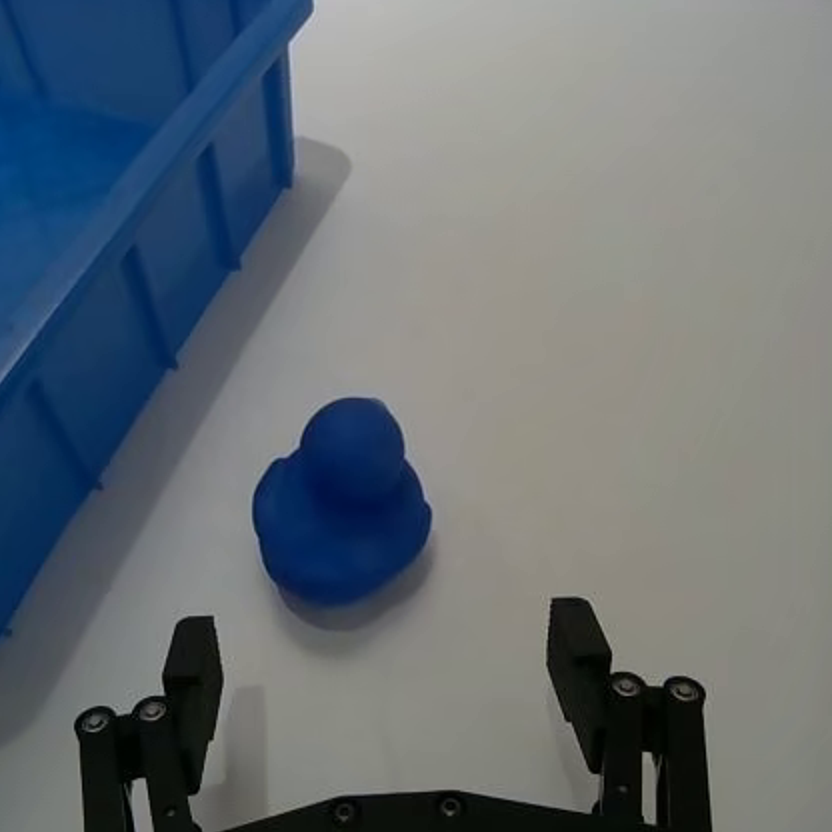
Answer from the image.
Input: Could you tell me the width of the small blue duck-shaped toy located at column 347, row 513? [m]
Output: 0.045 m
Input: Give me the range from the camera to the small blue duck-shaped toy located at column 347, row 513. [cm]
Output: 19.9 cm
